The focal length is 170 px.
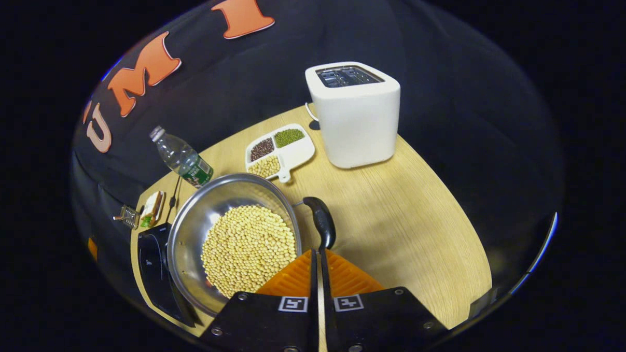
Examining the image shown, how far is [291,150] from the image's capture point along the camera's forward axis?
1.148ft

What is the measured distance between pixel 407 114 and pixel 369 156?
52.9 cm

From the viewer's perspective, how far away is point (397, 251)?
0.18 m

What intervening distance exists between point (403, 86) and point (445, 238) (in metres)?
0.64

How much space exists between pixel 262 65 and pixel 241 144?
31.2 centimetres

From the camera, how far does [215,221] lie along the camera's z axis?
10.96 inches

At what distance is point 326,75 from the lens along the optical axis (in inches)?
9.71

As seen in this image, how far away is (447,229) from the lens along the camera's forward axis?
0.17 meters

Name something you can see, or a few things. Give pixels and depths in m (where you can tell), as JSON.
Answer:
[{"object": "steel pot", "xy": [209, 204], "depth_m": 0.273}, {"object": "black induction cooktop", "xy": [153, 263]}, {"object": "water bottle", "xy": [182, 158]}, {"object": "white toaster", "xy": [357, 114], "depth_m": 0.195}]

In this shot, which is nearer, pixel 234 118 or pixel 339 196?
pixel 339 196

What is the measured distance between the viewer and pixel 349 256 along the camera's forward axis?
196 mm

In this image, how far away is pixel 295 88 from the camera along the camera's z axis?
20.19 inches

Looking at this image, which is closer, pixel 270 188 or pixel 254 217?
pixel 270 188

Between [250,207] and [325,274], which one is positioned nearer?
[325,274]

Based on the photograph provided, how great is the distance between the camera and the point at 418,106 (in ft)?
1.69

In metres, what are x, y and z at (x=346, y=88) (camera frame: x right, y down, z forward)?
(0.040, -0.118, 0.170)

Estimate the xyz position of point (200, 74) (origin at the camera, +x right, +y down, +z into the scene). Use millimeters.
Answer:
(-372, -388, 355)

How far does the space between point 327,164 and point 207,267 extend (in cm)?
32.4
